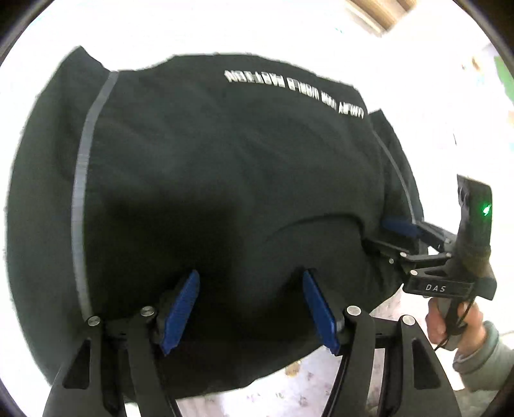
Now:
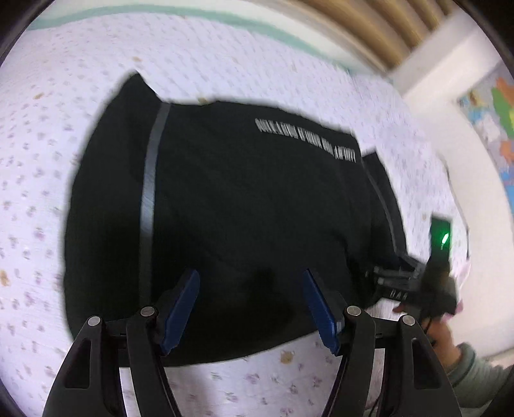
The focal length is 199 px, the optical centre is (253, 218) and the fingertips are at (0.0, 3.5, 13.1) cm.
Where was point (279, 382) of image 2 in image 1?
[285, 397]
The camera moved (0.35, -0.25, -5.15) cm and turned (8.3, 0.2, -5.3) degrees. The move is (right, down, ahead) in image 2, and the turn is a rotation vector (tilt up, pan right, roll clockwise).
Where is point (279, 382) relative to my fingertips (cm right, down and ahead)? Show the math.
In image 1: (285, 397)
Lens distortion: too large to triangulate
Depth by eye ≈ 16.7 cm
Right of the camera ≈ 3.0 cm
Down from the camera ≈ 18.7 cm
Offset = (right, down, depth) - fingertips = (3.0, 18.7, 16.7) - (0.0, 3.5, 13.1) = (3.0, 15.2, 3.6) cm
Between the fingers? no
